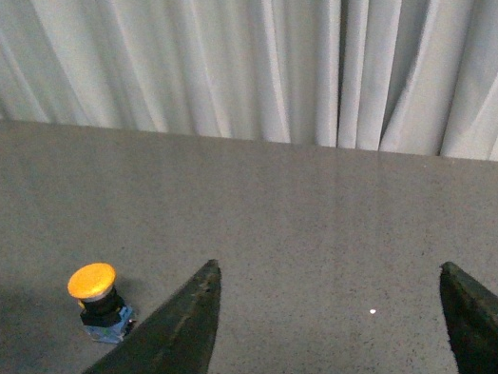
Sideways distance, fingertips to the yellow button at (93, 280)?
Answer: 18.2 centimeters to the left
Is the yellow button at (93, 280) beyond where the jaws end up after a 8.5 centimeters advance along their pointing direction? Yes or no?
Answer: yes
